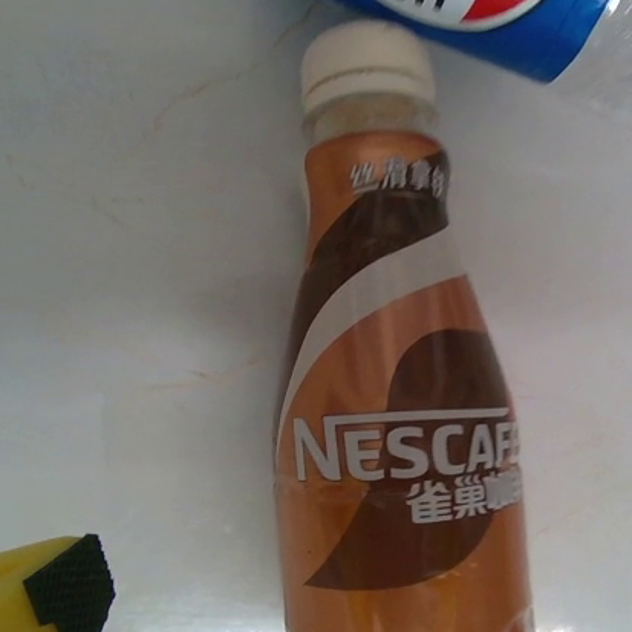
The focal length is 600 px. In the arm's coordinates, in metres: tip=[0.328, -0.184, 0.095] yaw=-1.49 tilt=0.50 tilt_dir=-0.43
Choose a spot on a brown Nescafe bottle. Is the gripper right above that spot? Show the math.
Brown Nescafe bottle: at (409, 617)
Going straight down, the gripper lands at: (376, 531)
Offset right in the image ≈ 0.005 m
Offset up in the image ≈ -0.015 m
Image right, in the arm's axes = (cos(yaw), sin(yaw)) = (cos(-1.49), sin(-1.49)) = (0.081, -0.997)
Image up, in the arm's axes = (-sin(yaw), cos(yaw)) = (0.997, 0.081)
Move = offset right × image right + offset up × image up = 0.005 × (0.081, -0.997) + (-0.015) × (0.997, 0.081) = (-0.015, -0.006) m
New position = tip + move = (0.328, -0.184) + (-0.015, -0.006) = (0.313, -0.190) m
Distance to move = √((-0.015)² + (-0.006)²) = 0.016 m
Lined up (within 0.02 m)? 0.016 < 0.02, so yes
